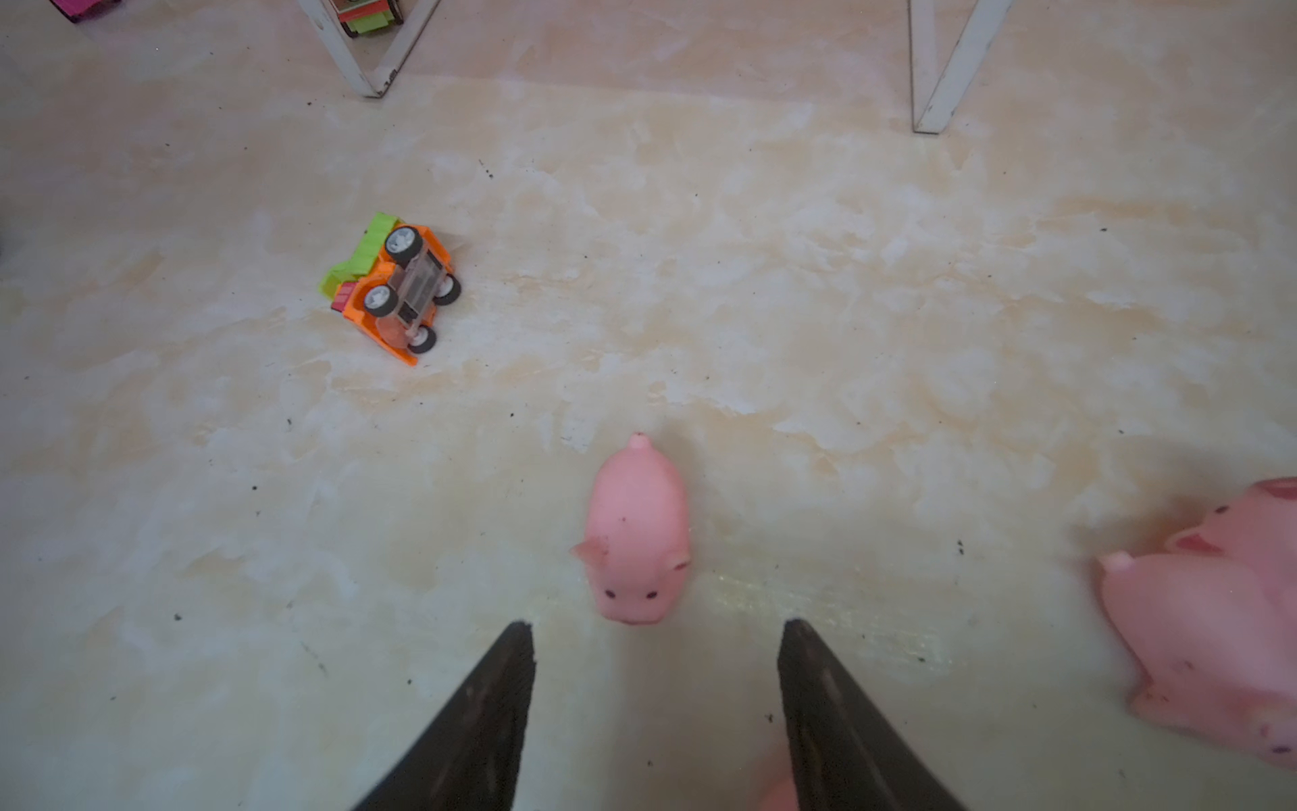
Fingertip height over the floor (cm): 5
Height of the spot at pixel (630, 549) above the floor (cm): 2
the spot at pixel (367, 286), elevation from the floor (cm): 3
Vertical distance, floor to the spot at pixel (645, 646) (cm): 0
